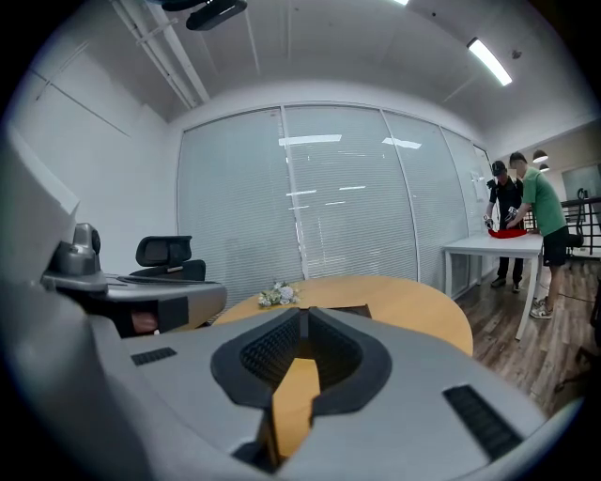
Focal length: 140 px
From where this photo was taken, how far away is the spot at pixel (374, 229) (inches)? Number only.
45.9
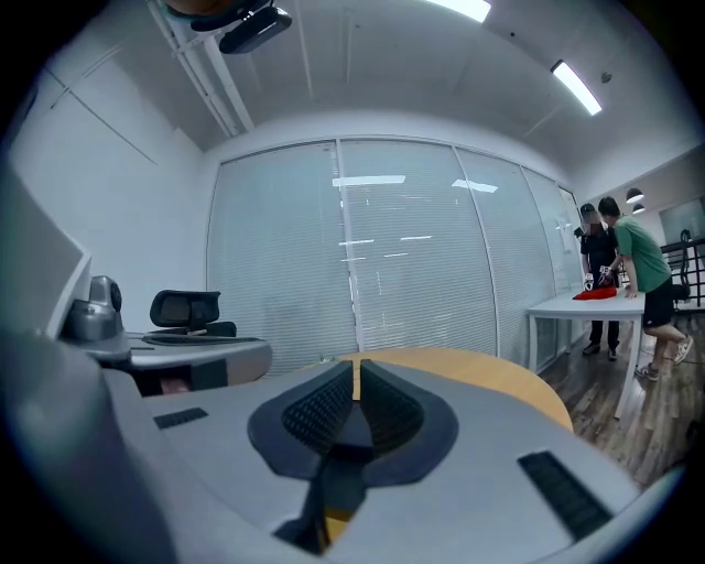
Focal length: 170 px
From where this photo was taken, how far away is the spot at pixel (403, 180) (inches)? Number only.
46.6
